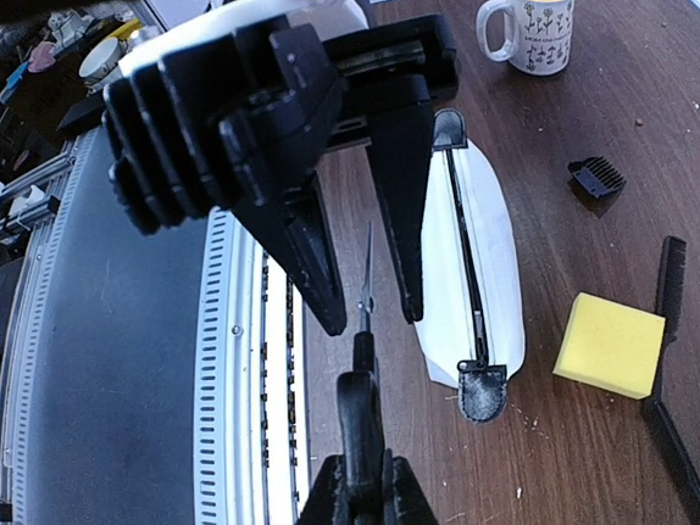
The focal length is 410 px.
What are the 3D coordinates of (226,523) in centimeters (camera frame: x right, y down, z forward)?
(-12.3, 25.7, 34.1)

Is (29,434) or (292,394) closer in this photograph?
(292,394)

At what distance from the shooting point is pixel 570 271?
0.356 metres

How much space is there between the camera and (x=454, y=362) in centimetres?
26.0

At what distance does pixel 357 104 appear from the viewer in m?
0.118

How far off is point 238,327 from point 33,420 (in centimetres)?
39.1

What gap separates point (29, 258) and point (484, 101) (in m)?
0.799

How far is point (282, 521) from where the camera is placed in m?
0.333

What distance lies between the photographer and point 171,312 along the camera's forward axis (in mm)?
461

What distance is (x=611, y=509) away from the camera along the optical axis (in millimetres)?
257

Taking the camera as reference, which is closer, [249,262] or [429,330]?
[429,330]

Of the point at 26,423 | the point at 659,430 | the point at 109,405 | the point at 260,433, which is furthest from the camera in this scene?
the point at 26,423

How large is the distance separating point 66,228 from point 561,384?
75.6 centimetres

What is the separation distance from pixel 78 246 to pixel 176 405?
1.140 feet

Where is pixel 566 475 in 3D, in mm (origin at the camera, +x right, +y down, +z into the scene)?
(180, 181, 284)

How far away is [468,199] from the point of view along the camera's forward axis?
308mm

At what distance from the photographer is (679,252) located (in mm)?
323

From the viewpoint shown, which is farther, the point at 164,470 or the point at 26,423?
the point at 26,423

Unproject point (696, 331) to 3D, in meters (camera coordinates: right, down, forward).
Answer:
(0.326, 0.068, 0.291)

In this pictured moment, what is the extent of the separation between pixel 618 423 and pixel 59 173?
97.6cm

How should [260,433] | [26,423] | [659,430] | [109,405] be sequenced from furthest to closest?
1. [26,423]
2. [109,405]
3. [260,433]
4. [659,430]

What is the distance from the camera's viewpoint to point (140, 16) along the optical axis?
654 mm

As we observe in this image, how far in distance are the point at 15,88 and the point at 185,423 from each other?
9.311ft
